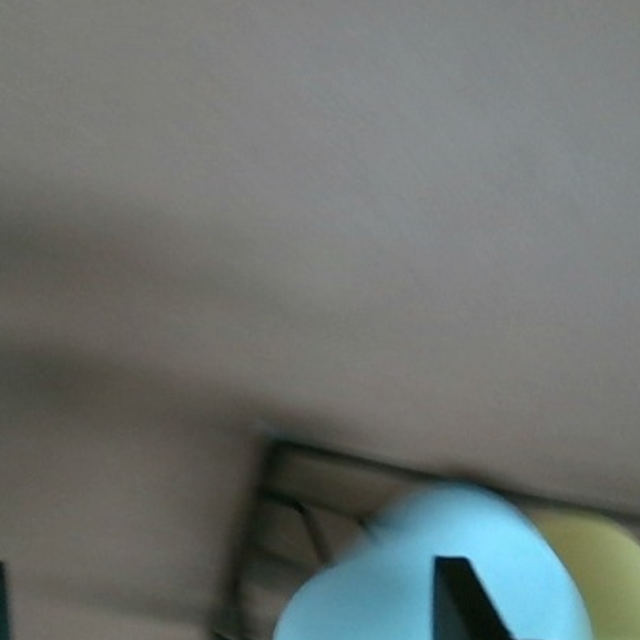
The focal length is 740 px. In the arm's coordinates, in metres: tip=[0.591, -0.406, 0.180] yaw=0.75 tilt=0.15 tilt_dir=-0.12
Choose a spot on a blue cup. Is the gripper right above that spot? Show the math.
Blue cup: at (390, 631)
Where the gripper would land: (209, 350)
Error right in the image: about 0.044 m
Error up in the image: about -0.034 m
Image right, in the arm's axes = (cos(yaw), sin(yaw)) = (cos(0.75), sin(0.75)) = (0.732, 0.682)
Image up, in the arm's axes = (-sin(yaw), cos(yaw)) = (-0.682, 0.732)
Move = error right * image right + error up * image up = 0.044 * (0.732, 0.682) + (-0.034) * (-0.682, 0.732) = (0.055, 0.005) m
New position = tip + move = (0.591, -0.406) + (0.055, 0.005) = (0.646, -0.401) m
Distance to move = sqrt(0.055^2 + 0.005^2) = 0.055 m
Lined up (within 0.02 m)? 0.055 >= 0.02, so no
